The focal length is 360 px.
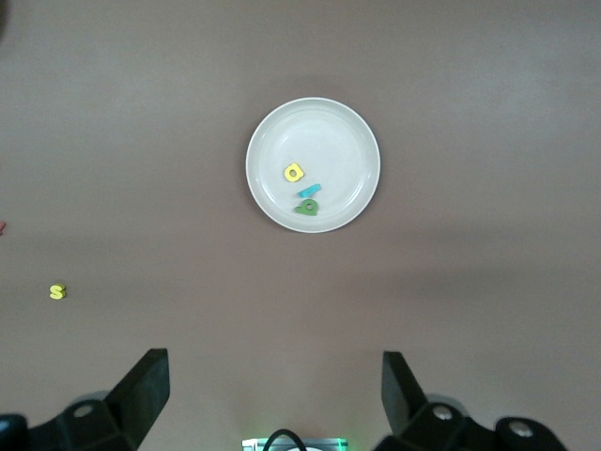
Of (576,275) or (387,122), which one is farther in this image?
(576,275)

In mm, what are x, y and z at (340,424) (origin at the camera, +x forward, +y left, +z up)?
(670, -70, -366)

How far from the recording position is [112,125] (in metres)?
0.55

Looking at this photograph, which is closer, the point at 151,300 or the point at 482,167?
the point at 482,167

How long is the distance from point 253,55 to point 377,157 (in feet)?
0.76

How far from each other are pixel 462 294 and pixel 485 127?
27.3cm

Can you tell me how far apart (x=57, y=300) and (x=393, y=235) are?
573mm

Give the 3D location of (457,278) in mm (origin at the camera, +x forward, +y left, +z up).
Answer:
(605, -259, -86)

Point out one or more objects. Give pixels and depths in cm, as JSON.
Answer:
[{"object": "beige plate", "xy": [330, 142], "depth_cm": 54.8}]

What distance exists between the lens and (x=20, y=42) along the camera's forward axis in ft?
1.70

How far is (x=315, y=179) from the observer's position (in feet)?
1.84

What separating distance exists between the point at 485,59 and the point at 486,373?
526 millimetres

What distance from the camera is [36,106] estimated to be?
1.764 ft

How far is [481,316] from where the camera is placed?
0.62 metres

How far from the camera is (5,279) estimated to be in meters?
0.60

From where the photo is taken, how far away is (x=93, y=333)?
2.047ft

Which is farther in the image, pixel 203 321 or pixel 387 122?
pixel 203 321

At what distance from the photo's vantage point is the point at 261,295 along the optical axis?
61.0cm
